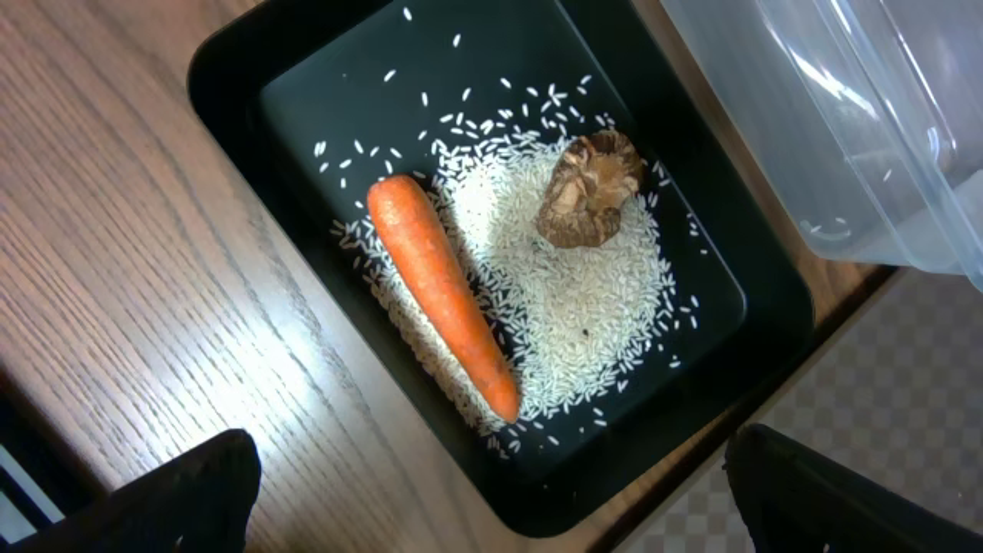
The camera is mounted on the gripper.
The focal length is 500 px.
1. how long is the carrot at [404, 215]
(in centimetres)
13.2 cm
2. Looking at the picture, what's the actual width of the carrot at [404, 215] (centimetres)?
2.3 cm
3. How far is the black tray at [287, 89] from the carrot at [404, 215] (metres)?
0.092 m
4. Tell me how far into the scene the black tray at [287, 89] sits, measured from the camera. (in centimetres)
24.6 cm
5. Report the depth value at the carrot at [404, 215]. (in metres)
0.227 m
